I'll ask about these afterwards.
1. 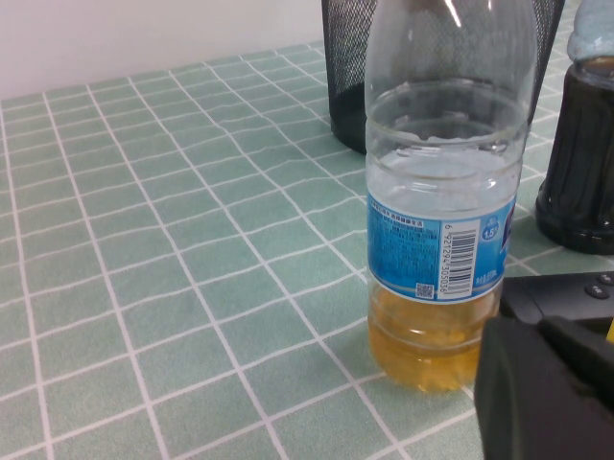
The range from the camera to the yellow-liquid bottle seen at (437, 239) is 0.237 meters.
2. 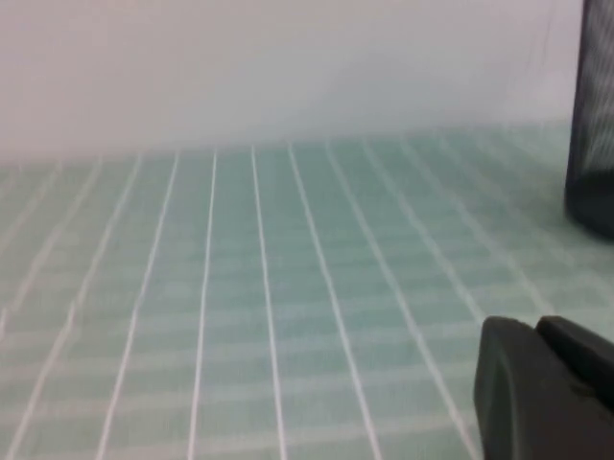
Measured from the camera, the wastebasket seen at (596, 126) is 0.475 meters away.
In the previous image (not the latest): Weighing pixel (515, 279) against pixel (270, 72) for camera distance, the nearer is pixel (515, 279).
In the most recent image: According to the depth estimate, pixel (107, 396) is 0.357 meters from the camera.
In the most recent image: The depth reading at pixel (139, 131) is 0.747 meters.
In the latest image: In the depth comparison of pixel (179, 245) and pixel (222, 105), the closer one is pixel (179, 245).
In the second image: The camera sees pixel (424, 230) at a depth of 0.529 meters.
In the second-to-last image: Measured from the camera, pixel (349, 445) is 0.269 meters away.
